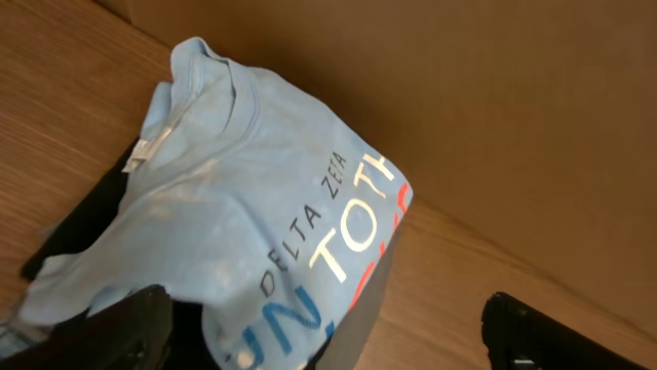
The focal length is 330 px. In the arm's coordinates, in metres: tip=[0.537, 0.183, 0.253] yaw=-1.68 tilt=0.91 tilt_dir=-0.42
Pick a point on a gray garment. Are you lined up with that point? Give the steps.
Gray garment: at (265, 201)
Spot straight below the gripper: (252, 313)
Gap right in the picture ~ 0.003 m
Gap up in the picture ~ 0.075 m
Picture right, in the arm's axes = (cos(yaw), sin(yaw)) = (cos(-1.68), sin(-1.68)) = (-0.109, -0.994)
Picture up, in the arm's axes = (-sin(yaw), cos(yaw)) = (0.994, -0.109)
Move = gap right * picture right + gap up * picture up = 0.003 * (-0.109, -0.994) + 0.075 * (0.994, -0.109) = (0.074, -0.011) m
Goal = tip + move = (0.537, 0.183) + (0.074, -0.011) = (0.611, 0.172) m
Distance to move = sqrt(0.074**2 + (-0.011)**2) = 0.075 m
Lined up (within 0.02 m)? 0.075 >= 0.02, so no
